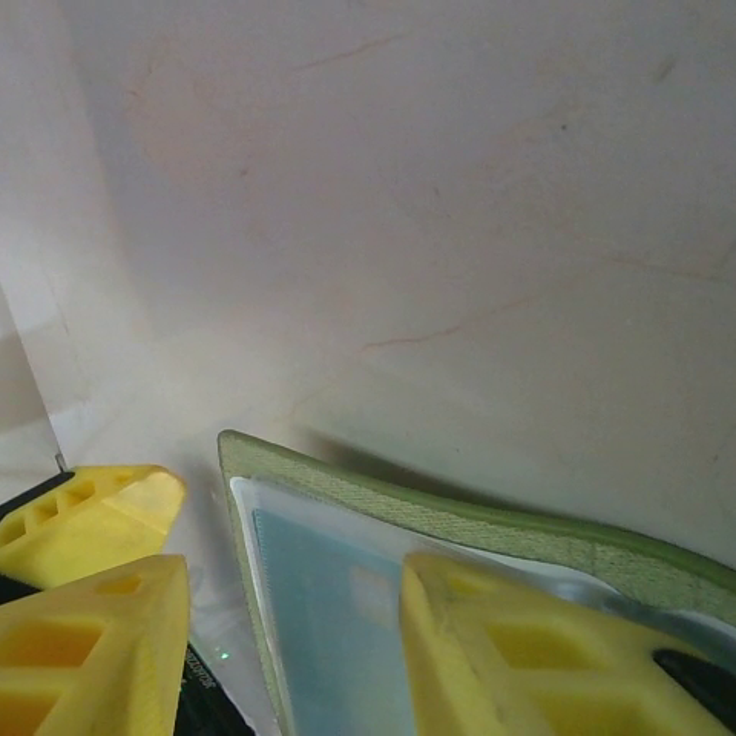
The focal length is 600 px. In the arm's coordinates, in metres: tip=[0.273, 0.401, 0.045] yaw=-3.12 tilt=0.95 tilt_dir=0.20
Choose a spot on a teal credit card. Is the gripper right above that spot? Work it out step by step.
Teal credit card: at (315, 614)
Spot straight below the gripper: (371, 537)
Gap right in the picture ≈ -0.010 m
Gap up in the picture ≈ -0.031 m
Picture right, in the arm's axes = (cos(yaw), sin(yaw)) = (cos(-3.12), sin(-3.12)) = (-1.000, -0.022)
Picture up, in the arm's axes = (-sin(yaw), cos(yaw)) = (0.022, -1.000)
Move = gap right × picture right + gap up × picture up = -0.010 × (-1.000, -0.022) + (-0.031) × (0.022, -1.000) = (0.009, 0.031) m
New position = tip + move = (0.273, 0.401) + (0.009, 0.031) = (0.282, 0.432) m
Distance to move = √(0.009² + 0.031²) = 0.032 m
Lined up (within 0.02 m)? 0.032 ≥ 0.02, so no
